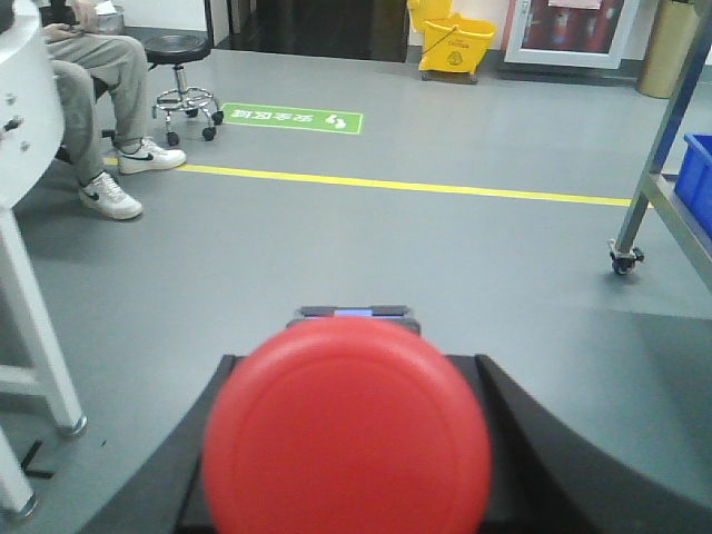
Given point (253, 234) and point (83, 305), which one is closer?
point (83, 305)

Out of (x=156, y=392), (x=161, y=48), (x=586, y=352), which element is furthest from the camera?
(x=161, y=48)

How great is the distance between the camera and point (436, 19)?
3272 mm

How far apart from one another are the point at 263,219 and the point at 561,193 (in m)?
1.243

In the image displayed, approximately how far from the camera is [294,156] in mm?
2519

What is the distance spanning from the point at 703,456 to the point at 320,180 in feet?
5.290

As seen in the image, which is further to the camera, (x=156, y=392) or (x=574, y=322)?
(x=574, y=322)

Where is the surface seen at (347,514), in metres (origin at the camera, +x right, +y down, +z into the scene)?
(-0.001, 0.033, 0.069)

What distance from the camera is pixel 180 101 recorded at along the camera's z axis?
8.564 feet

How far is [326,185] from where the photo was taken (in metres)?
2.308

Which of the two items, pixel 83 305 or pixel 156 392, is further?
pixel 83 305

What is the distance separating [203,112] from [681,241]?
209.8 cm

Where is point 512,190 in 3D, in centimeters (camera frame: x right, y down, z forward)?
(66.7, -24.8, 232.2)

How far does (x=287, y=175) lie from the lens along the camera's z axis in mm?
2369

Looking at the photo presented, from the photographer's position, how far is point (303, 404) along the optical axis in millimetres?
75

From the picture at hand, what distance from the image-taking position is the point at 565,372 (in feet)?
4.939

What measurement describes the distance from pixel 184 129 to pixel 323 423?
9.267ft

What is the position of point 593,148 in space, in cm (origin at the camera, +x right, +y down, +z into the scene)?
(116.7, -49.3, 269.7)

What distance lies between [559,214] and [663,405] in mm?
933

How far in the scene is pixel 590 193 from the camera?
232.9 centimetres

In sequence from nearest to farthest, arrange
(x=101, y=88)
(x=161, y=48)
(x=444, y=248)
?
(x=444, y=248) → (x=101, y=88) → (x=161, y=48)

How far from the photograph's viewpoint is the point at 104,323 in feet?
5.265

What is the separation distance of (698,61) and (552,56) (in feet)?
6.942
